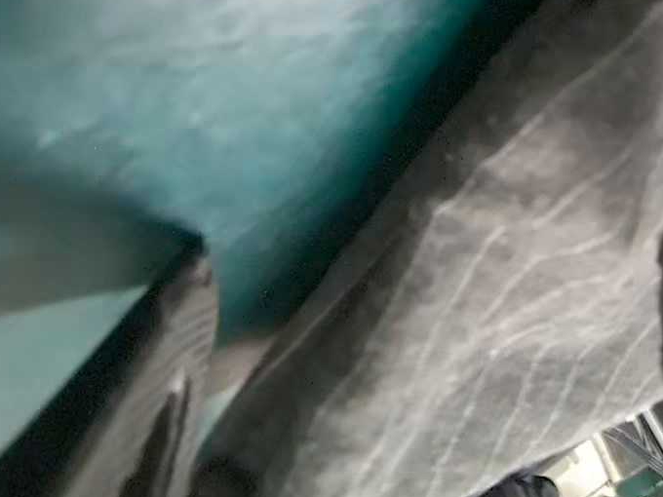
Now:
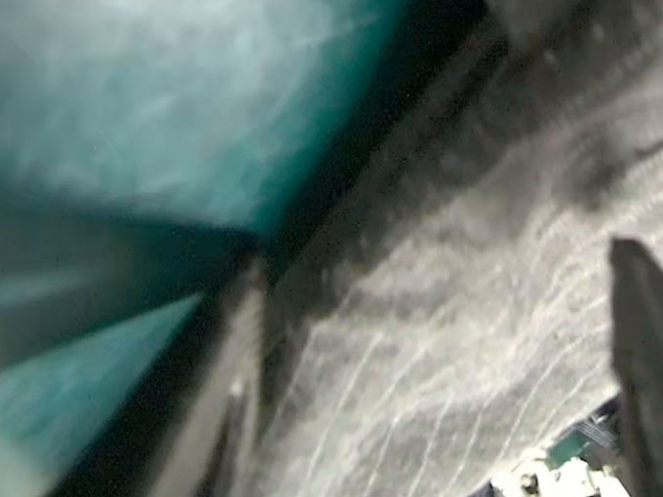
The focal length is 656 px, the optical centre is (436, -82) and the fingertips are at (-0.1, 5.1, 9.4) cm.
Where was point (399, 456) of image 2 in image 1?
[495, 391]
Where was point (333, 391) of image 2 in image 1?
[450, 280]
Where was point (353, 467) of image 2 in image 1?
[452, 391]
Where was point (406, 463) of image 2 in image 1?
[502, 399]
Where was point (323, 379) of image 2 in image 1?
[442, 263]
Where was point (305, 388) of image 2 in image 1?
[426, 270]
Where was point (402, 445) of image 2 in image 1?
[499, 381]
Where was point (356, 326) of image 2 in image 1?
[479, 209]
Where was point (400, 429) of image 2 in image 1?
[497, 363]
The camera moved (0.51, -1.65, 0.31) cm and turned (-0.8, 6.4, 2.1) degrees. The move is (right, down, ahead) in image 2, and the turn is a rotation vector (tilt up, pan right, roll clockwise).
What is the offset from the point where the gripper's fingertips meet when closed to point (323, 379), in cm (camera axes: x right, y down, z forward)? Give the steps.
Match in image 1: (442, 263)
Lens distortion: small
Corrected for the turn = (442, 263) rotated by (0.8, -6.4, -2.1) degrees = (381, 254)
Parallax in y = 254 - 379 = -125 px
Pixels from centre = 254 - (-82) = 336 px
Depth = (focal length · move down - pixels from centre · move ahead) / parallax = (656 · (-1.65) - 336 · 0.31) / (-125) = (-1082.4 - 104.16) / (-125) = -1186.56 / (-125) = 9.5 cm
Right of the camera ≈ -1.6 cm
Down from the camera ≈ 6.2 cm
Offset = (right, down, depth) - fingertips = (-1.6, 6.2, 9.5) - (-0.1, 5.1, 9.4) = (-1.5, 1.1, 0.1) cm
Would closing now pinch that exact spot? maybe
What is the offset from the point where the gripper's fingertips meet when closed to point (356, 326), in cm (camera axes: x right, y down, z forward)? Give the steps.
Match in image 1: (479, 209)
Lens distortion: small
Corrected for the turn = (479, 209) rotated by (0.8, -6.4, -2.1) degrees = (416, 197)
Parallax in y = 197 - 326 = -129 px
Pixels from centre = 197 - (-82) = 279 px
Depth = (focal length · move down - pixels from centre · move ahead) / parallax = (656 · (-1.65) - 279 · 0.31) / (-129) = (-1082.4 - 86.49) / (-129) = -1168.89 / (-129) = 9.1 cm
Right of the camera ≈ -1.1 cm
Down from the camera ≈ 5.3 cm
Offset = (right, down, depth) - fingertips = (-1.1, 5.3, 9.1) - (-0.1, 5.1, 9.4) = (-1.0, 0.2, -0.3) cm
Would closing now pinch that exact spot? yes
